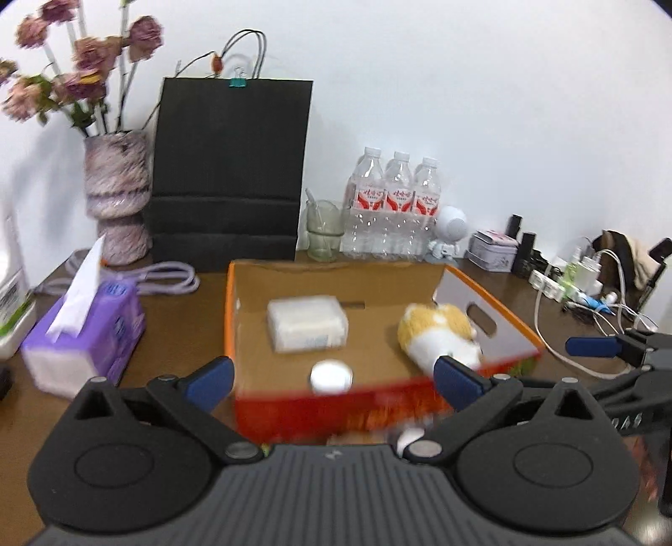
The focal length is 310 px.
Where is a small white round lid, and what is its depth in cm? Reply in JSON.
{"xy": [331, 376], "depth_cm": 30.3}
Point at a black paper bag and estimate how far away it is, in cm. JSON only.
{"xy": [229, 177], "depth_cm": 46.3}
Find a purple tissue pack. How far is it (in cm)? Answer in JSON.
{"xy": [84, 332], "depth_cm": 21.3}
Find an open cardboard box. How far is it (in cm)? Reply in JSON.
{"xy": [336, 273], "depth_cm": 43.4}
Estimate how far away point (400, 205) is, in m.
0.60
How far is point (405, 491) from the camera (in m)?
0.05
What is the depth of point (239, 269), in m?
0.39
